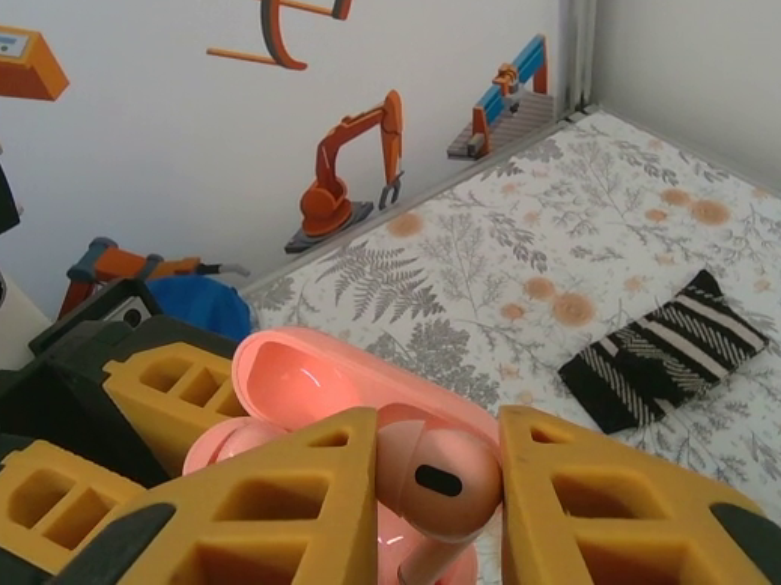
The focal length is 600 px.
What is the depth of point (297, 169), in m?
0.677
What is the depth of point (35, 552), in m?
0.110
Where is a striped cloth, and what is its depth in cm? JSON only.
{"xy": [673, 352], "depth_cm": 49.6}
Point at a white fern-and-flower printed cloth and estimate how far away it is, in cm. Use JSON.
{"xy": [492, 280], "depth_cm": 59.8}
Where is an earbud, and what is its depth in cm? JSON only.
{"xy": [437, 475], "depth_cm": 8.5}
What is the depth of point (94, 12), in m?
0.486
